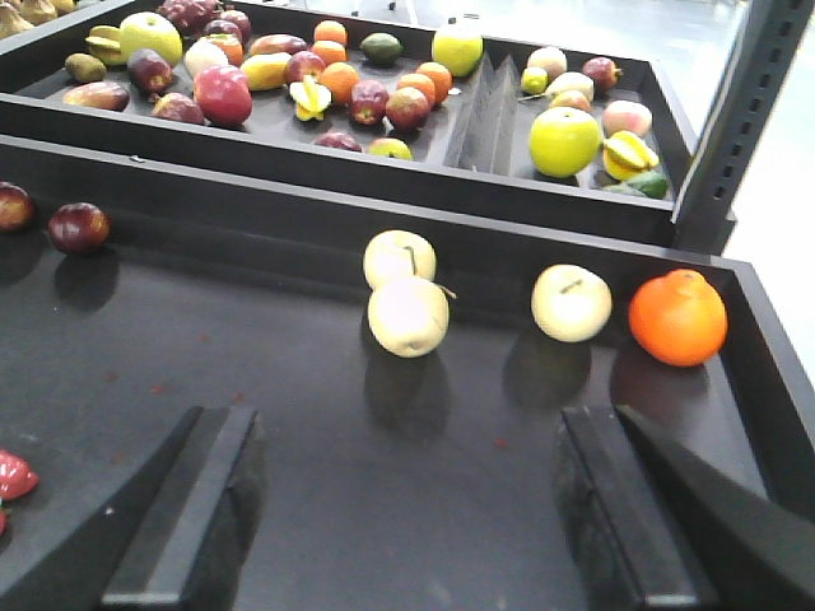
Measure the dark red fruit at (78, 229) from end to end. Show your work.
Actual span ≈ 5.9 cm
Endpoints: (78, 203), (78, 253)
Span in pixels = 253 - 203 = 50 px
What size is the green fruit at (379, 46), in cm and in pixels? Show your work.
Actual span ≈ 7.8 cm
Endpoints: (369, 36), (395, 62)
Span in pixels = √((395 - 369)² + (62 - 36)²) = 37 px
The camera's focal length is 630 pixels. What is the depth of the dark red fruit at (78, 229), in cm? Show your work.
Distance from the camera = focal length × actual span / span in pixels = 630 × 5.9 / 50 = 74.3 cm
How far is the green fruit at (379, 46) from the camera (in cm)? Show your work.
Distance from the camera = focal length × actual span / span in pixels = 630 × 7.8 / 37 = 132.8 cm
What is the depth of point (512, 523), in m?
0.501
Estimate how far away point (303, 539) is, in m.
0.476
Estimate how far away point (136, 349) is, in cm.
62.6
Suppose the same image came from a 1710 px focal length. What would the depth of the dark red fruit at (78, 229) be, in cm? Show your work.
Distance from the camera = focal length × actual span / span in pixels = 1710 × 5.9 / 50 = 201.8 cm
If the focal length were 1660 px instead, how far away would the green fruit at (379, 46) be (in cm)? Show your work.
Distance from the camera = focal length × actual span / span in pixels = 1660 × 7.8 / 37 = 349.9 cm
